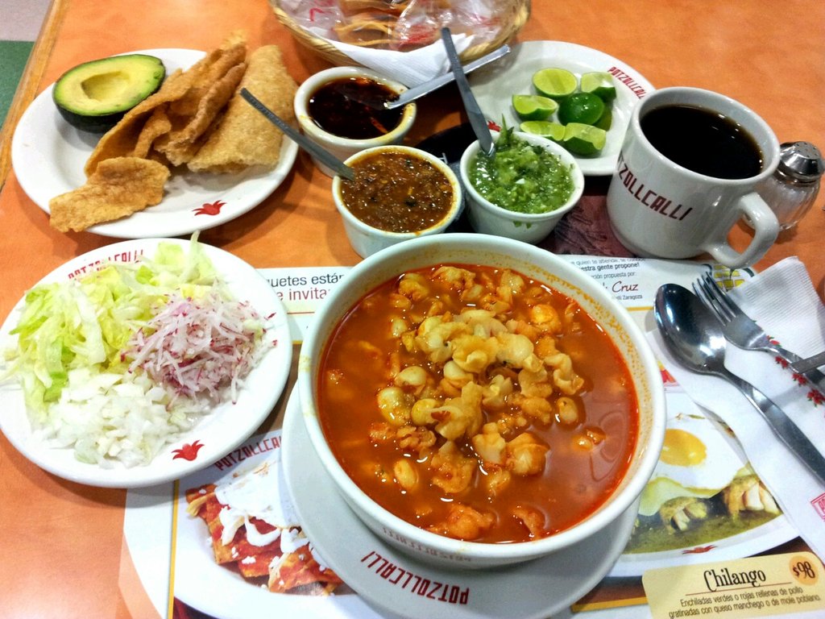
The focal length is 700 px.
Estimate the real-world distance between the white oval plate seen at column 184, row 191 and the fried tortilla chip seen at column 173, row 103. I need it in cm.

6.3 cm.

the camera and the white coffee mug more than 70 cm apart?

No.

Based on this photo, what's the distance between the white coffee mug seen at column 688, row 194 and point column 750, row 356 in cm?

10.4 cm.

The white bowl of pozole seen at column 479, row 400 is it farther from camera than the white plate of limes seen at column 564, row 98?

No.

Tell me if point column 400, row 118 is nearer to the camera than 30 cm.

No.

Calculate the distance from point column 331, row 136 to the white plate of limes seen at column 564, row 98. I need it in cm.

18.5 cm.

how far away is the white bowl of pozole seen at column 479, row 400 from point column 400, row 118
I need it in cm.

25.6 cm.

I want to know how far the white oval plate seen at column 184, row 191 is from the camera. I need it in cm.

48.9 cm.

